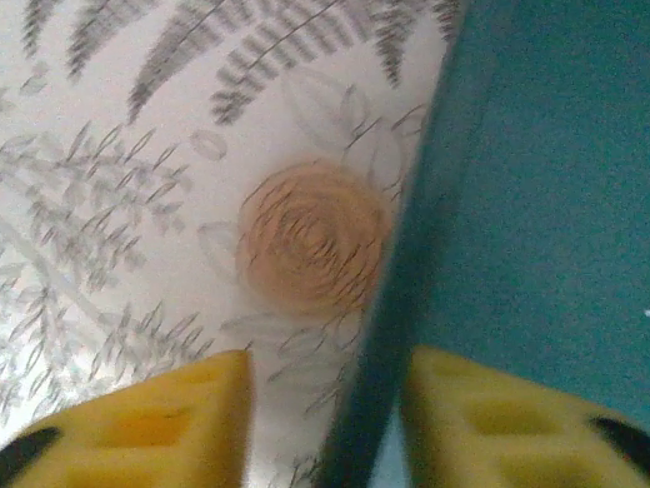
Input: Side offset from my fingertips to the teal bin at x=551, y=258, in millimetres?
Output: 57 millimetres right
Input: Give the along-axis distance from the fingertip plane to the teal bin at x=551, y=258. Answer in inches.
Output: ~1.3 inches
